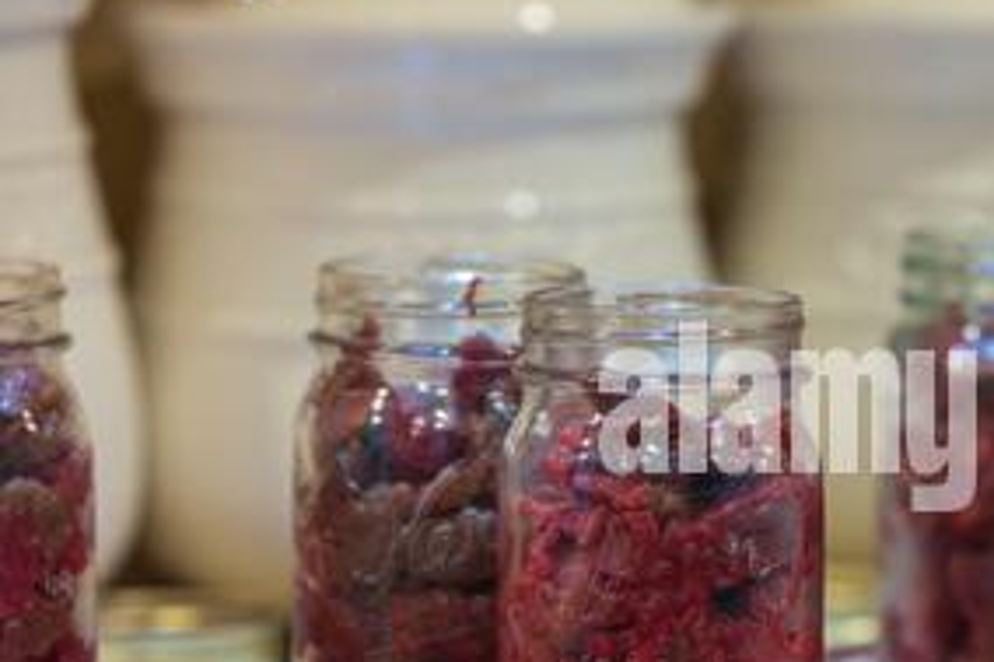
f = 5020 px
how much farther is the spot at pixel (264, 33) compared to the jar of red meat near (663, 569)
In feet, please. 0.9
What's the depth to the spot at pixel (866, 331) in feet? 6.3
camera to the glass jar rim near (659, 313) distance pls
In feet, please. 5.1
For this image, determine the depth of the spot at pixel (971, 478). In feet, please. 5.7
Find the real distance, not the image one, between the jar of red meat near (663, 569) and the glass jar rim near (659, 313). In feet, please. 0.3
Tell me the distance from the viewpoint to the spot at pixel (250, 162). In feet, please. 6.1
